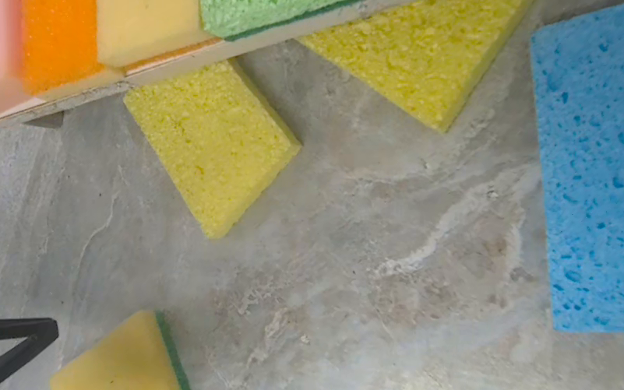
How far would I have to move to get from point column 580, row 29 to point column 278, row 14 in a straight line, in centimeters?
~12.5 cm.

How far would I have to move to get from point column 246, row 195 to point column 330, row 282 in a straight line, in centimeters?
~6.8 cm.

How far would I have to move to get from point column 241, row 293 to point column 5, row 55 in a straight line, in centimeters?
~19.4 cm.

